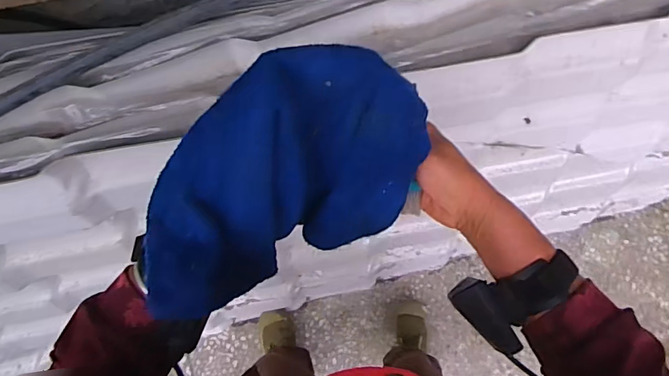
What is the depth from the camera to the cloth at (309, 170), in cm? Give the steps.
Opposite edges: (143, 244), (427, 109)
True span parallel to the image plane ≈ 23.1 cm
Span in the image = sqrt((427 - 143)^2 + (244 - 109)^2) = 314 px
Focal length ≈ 480 px
Distance = focal length * true span / span in the image = 480 * 23.1 / 314 = 35.3 cm
